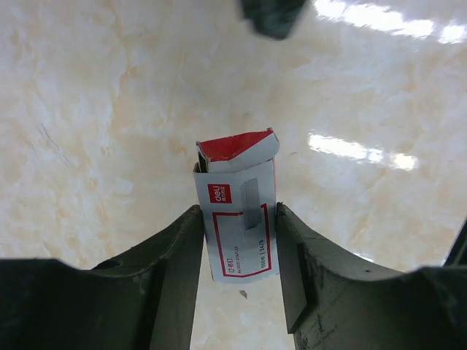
Q: Looking at the picture, what's the actual width of the box at (234, 170)?
A: 1.4 inches.
